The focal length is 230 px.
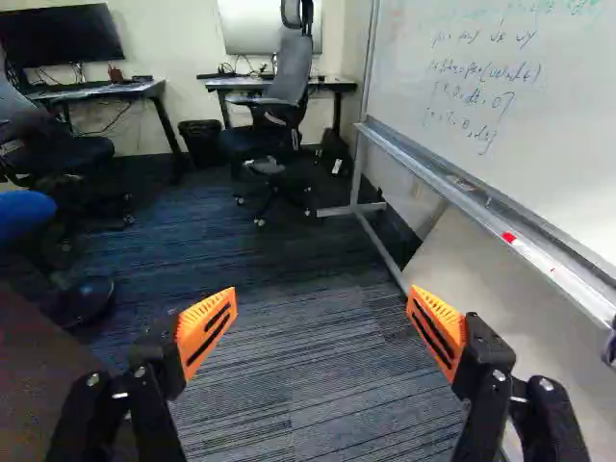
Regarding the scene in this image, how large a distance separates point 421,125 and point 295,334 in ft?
3.28

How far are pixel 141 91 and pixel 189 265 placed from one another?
4.334 ft

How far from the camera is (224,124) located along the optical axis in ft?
7.46

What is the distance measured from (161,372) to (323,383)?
0.94 metres

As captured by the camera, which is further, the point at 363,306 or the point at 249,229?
the point at 249,229

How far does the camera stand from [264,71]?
209.8 centimetres

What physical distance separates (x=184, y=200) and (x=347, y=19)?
2.16 m

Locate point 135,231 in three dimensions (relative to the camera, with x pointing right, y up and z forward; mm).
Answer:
(-1265, 69, 1579)

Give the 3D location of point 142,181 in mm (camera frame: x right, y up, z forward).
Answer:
(-1637, 564, 2132)

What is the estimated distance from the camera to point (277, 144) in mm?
1405

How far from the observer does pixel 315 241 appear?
5.055 feet

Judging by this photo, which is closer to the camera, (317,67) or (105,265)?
(105,265)

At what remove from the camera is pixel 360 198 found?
73.81 inches

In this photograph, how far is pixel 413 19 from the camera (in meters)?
0.79

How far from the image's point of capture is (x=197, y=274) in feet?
4.28

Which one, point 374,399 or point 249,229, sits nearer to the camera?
point 374,399

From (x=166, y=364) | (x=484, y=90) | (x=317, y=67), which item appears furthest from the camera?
(x=317, y=67)

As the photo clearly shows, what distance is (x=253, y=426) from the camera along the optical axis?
795mm

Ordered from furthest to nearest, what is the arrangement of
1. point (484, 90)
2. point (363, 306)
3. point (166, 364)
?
point (363, 306)
point (484, 90)
point (166, 364)

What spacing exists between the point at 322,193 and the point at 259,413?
160.1cm

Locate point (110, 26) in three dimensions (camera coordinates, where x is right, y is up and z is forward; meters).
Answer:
(-1.547, 1.608, 1.620)

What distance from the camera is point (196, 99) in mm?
2192
